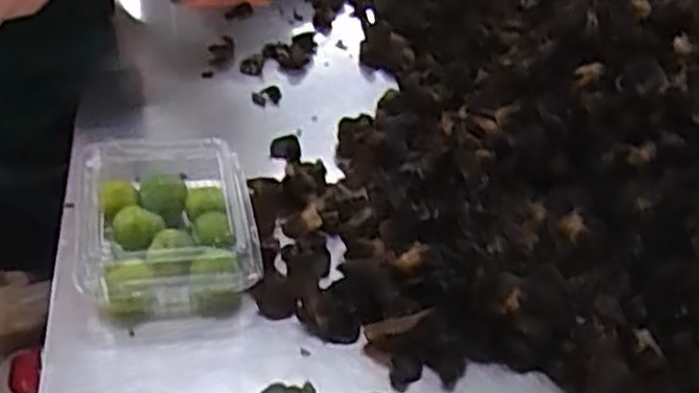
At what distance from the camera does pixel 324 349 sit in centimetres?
57.6

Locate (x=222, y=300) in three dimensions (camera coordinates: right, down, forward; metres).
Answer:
(-0.094, 0.077, 0.589)

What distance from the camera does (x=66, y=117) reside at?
0.85 metres

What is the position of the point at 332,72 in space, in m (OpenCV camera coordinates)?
(-0.020, -0.150, 0.958)

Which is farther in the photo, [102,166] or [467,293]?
[102,166]

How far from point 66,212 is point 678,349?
0.49 meters

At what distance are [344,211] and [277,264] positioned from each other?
0.08m

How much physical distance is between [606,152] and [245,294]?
0.31m

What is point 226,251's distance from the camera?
1.886 feet

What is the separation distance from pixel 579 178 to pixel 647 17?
168 mm

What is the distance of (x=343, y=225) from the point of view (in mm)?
672

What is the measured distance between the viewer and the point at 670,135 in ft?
2.06

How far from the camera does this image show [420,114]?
2.588 feet

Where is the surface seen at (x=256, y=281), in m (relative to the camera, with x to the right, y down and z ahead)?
(-0.068, 0.062, 0.585)

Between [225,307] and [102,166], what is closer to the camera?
[225,307]

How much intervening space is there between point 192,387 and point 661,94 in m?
0.42

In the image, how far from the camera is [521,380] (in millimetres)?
574

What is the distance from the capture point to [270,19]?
106.7 cm

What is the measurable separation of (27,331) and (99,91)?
36.9cm

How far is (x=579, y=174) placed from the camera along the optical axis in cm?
65.1
